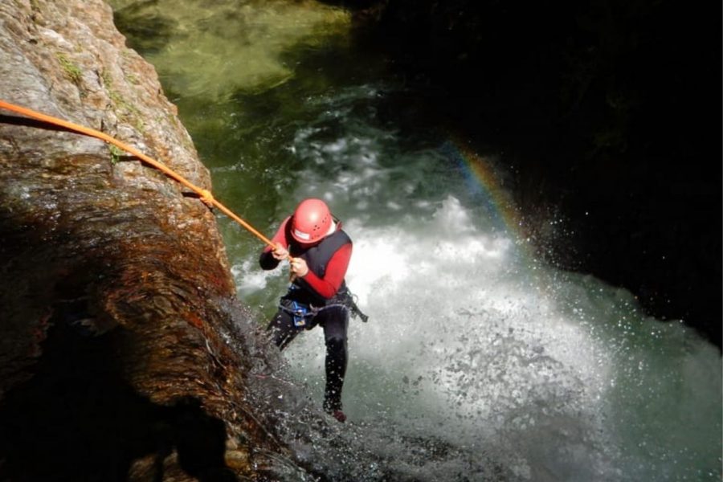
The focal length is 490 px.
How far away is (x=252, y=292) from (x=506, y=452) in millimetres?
3119

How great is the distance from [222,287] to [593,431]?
3580 mm

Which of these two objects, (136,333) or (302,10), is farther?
(302,10)

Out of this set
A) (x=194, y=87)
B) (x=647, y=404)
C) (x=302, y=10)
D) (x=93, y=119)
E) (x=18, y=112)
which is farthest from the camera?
(x=302, y=10)

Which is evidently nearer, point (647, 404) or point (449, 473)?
point (449, 473)

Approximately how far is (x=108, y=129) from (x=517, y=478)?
4.37 m

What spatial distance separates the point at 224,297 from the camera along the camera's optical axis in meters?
3.52

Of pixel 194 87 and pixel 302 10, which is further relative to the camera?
pixel 302 10

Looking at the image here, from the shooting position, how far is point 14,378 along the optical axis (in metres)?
2.16

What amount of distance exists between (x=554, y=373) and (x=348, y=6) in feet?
31.0

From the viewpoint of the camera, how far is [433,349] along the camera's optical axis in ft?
17.6

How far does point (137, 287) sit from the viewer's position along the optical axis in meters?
2.84

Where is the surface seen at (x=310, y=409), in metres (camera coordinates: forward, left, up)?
(3.35, 0.35, -1.14)

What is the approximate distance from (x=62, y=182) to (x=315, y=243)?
185cm

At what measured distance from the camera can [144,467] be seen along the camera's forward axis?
6.59ft

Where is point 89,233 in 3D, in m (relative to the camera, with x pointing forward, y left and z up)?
(3.12, 1.72, 0.05)

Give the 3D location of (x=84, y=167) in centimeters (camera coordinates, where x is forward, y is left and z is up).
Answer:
(353, 198, 53)

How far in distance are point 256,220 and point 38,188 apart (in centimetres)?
324

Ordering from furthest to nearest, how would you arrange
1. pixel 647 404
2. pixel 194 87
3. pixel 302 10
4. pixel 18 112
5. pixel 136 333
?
pixel 302 10
pixel 194 87
pixel 647 404
pixel 18 112
pixel 136 333

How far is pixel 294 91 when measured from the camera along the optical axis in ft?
28.5

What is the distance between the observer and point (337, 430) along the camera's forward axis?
3.28 meters

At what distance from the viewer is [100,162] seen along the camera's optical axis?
362cm

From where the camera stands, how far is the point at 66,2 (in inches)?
233
